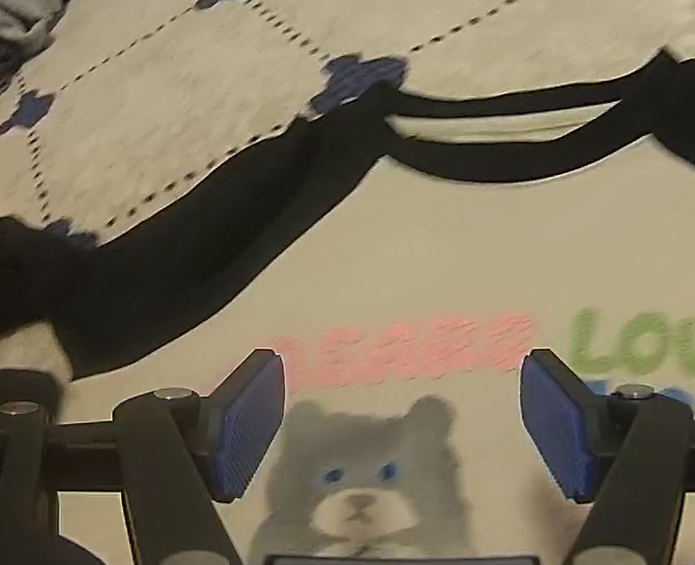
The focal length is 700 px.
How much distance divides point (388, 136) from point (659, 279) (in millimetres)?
152

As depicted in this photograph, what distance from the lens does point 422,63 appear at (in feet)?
1.30

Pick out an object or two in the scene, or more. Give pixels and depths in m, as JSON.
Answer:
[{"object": "printed bear", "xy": [364, 497], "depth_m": 0.246}]

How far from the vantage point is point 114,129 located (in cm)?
46.5

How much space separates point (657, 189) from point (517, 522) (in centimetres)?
14.9

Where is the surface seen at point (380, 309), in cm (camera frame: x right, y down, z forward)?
(1.3, 1.1, 29.0)

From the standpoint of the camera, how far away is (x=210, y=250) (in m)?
0.34

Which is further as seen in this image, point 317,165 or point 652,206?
point 317,165

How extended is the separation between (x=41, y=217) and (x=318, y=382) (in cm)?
25.1

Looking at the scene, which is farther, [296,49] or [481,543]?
[296,49]

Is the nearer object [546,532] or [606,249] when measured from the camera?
[546,532]

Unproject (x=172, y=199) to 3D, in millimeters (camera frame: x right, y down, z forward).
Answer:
(-99, -45, 387)

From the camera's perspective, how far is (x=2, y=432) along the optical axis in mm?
81

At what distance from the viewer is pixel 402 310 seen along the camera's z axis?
287 millimetres

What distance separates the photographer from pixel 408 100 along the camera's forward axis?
35.8 centimetres

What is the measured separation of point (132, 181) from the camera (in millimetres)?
414

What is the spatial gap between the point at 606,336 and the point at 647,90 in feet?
0.41

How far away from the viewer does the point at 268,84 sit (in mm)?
431
